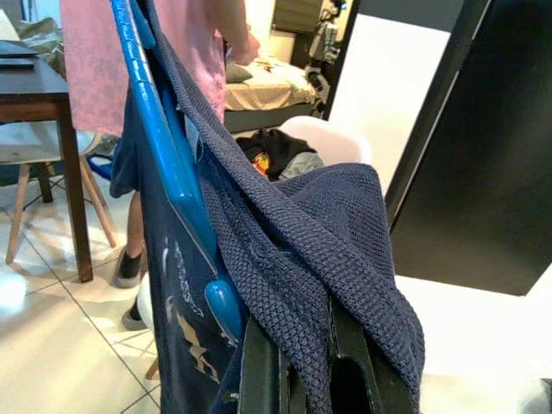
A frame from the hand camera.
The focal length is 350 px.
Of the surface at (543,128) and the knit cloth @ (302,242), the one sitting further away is the surface at (543,128).
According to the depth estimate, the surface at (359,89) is 47.0 in from the camera.
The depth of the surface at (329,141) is 33.4 in.
